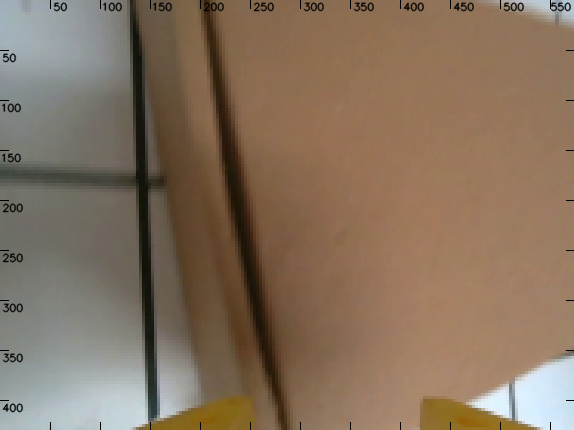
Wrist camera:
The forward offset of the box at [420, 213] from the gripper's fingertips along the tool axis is 7.2 cm.
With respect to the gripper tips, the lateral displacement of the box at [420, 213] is 2.9 cm to the right.
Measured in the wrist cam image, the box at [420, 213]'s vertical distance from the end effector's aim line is 2.0 cm up.
